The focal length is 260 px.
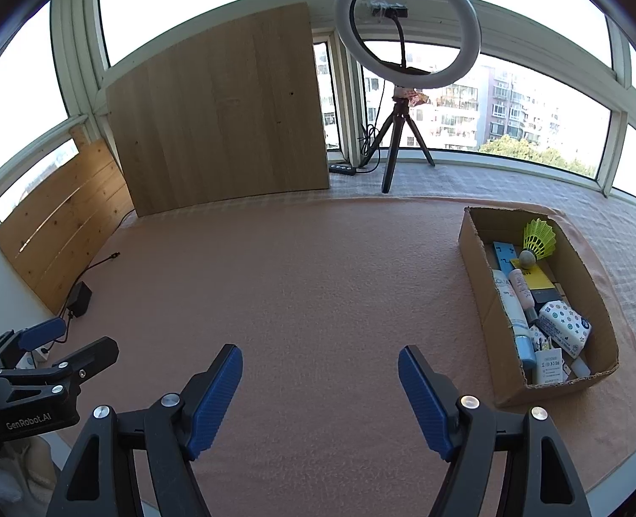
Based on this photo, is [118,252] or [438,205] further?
[118,252]

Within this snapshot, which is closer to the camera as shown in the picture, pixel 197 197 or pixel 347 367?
pixel 347 367

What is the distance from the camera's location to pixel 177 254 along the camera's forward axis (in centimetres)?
44.4

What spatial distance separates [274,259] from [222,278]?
85 mm

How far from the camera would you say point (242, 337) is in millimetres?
297

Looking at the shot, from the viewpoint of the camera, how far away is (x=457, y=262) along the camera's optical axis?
334mm

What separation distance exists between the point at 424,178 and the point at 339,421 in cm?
50.6

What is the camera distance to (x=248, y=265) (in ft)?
1.28

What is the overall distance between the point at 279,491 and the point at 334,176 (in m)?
0.57

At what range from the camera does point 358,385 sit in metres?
0.23

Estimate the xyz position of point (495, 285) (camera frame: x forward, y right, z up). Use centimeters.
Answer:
(22.1, 18.2, -2.4)

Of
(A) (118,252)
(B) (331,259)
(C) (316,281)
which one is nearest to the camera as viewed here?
(C) (316,281)

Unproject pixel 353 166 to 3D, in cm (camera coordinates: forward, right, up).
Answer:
(59.5, 8.3, 22.2)

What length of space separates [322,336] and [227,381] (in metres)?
0.20

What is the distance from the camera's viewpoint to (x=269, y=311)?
0.32 metres

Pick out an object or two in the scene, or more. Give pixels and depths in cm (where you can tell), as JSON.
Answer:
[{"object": "dotted white pack", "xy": [564, 324]}, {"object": "tripod", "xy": [402, 112], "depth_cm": 44.4}, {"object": "yellow shuttlecock", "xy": [537, 239], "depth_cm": 27.3}, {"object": "cardboard box", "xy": [480, 282], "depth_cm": 26.7}, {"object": "pink-covered table", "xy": [318, 282], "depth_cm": 34.4}]

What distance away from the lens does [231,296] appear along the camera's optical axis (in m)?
0.35

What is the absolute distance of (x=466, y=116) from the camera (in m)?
0.52
